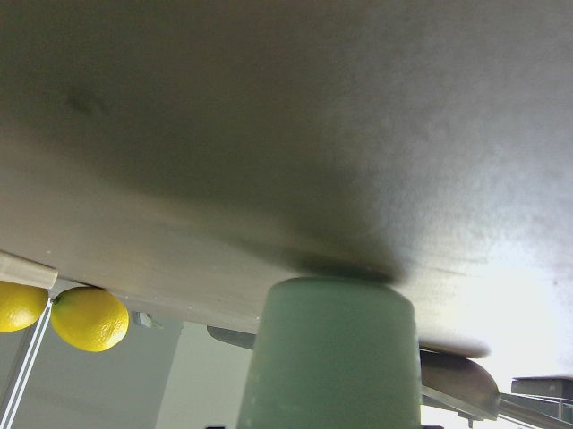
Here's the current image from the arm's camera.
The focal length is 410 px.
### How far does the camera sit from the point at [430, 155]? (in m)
0.065 m

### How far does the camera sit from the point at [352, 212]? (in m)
0.094 m

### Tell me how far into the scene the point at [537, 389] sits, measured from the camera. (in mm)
497 mm

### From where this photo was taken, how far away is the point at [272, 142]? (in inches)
2.8 in

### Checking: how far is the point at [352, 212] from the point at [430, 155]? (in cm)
3.2 cm

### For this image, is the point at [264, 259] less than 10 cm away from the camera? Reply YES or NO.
NO

